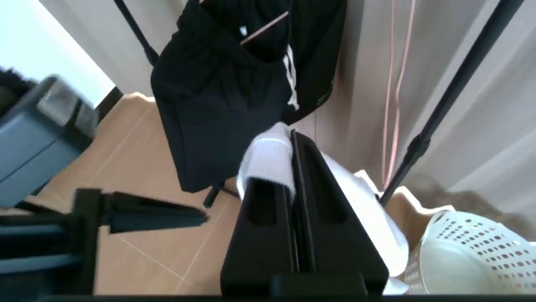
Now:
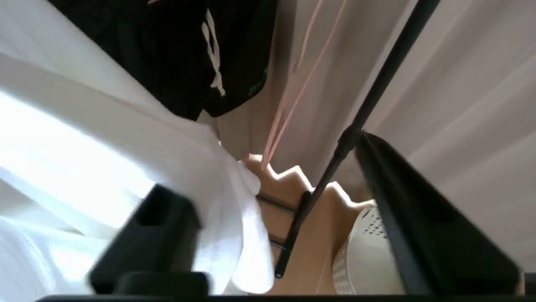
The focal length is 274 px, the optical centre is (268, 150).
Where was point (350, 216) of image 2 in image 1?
[421, 222]
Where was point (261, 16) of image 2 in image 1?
[331, 38]
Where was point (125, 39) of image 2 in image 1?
[226, 75]
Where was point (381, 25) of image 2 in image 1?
[450, 34]
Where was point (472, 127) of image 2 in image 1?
out of view
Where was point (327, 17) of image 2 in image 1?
[392, 30]
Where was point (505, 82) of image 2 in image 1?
out of view
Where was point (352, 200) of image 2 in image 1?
[423, 206]
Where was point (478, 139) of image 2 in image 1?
out of view
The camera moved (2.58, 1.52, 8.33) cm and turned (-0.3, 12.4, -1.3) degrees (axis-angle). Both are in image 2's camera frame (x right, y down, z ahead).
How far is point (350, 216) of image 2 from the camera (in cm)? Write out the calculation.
In image 1: (421, 222)
Lens distortion: small
Corrected for the turn = (421, 222) rotated by (0.3, -12.4, 1.3) degrees = (349, 217)
Disparity in x = 349 - 350 = -1 px, too small to triangulate
Estimated depth ≈ 126.5 cm
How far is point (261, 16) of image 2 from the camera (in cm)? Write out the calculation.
In image 1: (331, 38)
Lens distortion: small
Corrected for the turn = (331, 38) rotated by (0.3, -12.4, 1.3) degrees = (273, 40)
Disparity in y = 40 - 16 = 24 px
Pixels from centre = 40 - 150 = -110 px
Depth = (focal length · move down - pixels from centre · move ahead) / disparity = (274 · 1.52 - (-110) · 8.33) / 24 = (416.48 - (-916.3)) / 24 = 1332.78 / 24 = 55.5 cm
